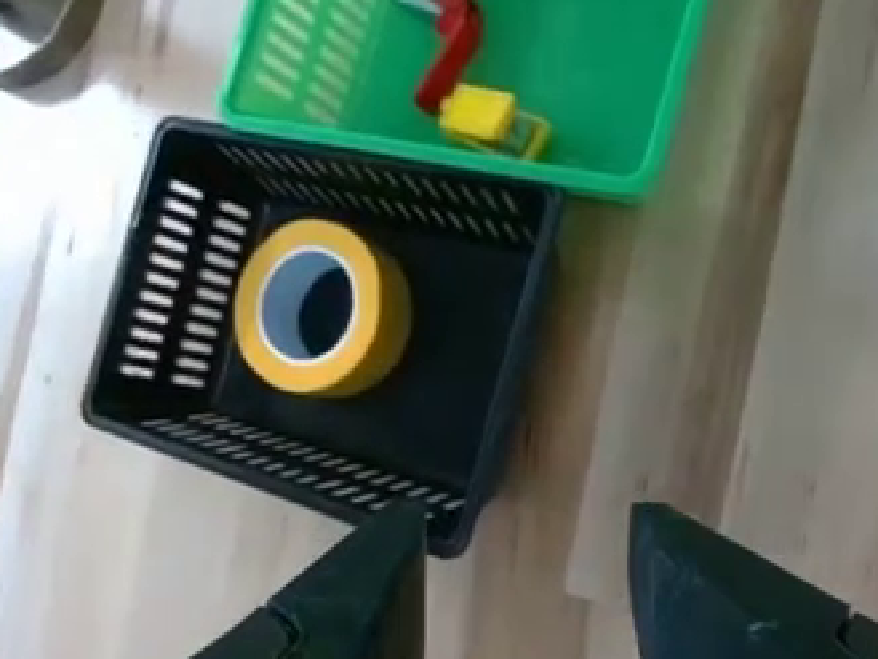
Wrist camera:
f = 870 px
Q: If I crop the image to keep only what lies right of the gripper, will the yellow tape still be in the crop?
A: no
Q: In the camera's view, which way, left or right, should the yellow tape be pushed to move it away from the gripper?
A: left
